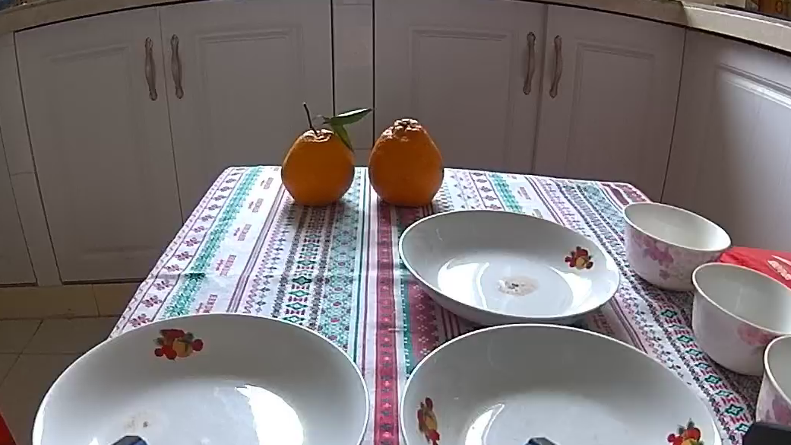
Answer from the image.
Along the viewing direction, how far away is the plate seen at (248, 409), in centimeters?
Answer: 33.0
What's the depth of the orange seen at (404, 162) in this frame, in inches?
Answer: 22.5
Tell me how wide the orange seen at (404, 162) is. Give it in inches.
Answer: 3.1
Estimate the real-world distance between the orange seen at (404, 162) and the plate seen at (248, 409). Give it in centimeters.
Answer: 34.3
